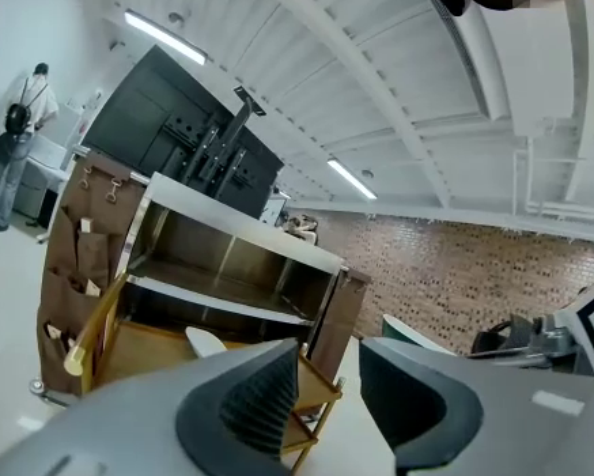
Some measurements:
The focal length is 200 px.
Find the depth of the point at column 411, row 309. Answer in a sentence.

From the lens, the point at column 411, row 309 is about 292.1 centimetres away.

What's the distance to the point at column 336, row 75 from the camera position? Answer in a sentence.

From where the picture was taken, the point at column 336, row 75 is about 192.0 centimetres away.

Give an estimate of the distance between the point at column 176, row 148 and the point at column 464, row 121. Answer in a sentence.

The distance of the point at column 176, row 148 from the point at column 464, row 121 is about 258.8 centimetres.

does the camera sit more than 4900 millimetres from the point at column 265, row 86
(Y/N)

N

